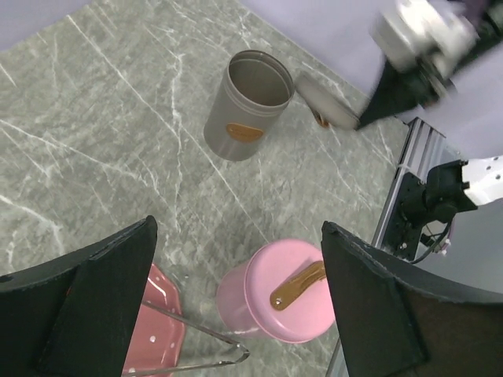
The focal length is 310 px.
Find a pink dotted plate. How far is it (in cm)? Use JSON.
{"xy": [158, 334], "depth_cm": 39.6}
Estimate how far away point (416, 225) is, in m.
0.611
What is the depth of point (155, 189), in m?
0.481
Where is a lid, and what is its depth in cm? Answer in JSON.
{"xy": [327, 107], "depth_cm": 38.4}
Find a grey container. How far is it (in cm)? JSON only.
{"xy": [257, 89], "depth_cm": 50.9}
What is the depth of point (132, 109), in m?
0.524
